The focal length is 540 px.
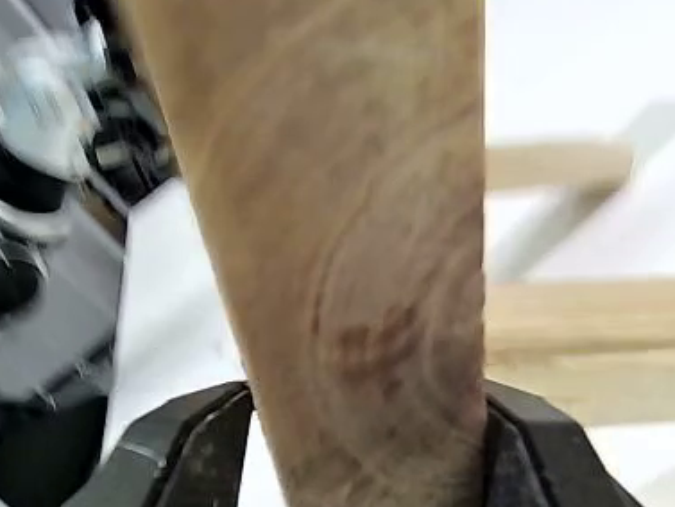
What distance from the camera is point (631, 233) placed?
0.315 meters

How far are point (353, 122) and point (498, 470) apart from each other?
2.10 inches

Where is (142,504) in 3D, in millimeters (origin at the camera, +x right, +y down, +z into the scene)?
(-23, 29, 61)

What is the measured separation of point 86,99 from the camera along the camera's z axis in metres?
0.429

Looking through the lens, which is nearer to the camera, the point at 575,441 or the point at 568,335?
the point at 575,441

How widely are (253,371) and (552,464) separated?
4.2cm

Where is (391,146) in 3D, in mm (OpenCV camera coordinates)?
(6, -12, 68)

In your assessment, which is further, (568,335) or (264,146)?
(568,335)

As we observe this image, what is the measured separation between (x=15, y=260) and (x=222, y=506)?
43.0cm

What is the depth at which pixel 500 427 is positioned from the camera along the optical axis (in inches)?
3.04

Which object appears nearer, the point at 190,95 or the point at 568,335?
the point at 190,95

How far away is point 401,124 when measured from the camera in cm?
6.8

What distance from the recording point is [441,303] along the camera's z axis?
7.4cm

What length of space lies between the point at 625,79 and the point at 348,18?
441 mm

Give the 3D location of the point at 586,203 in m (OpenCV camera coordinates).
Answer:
(0.160, -0.031, 0.355)

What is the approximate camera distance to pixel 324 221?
0.228 feet

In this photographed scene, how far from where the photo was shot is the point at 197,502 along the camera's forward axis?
73mm

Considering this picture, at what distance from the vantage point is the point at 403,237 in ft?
0.234

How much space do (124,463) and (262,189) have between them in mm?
39

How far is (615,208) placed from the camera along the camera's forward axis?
0.337 m
